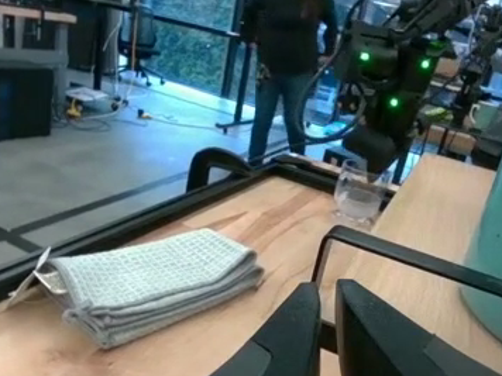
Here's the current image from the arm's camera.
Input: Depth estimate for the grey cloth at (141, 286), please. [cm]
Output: 38.2cm.
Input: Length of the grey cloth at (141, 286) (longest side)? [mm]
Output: 178mm.
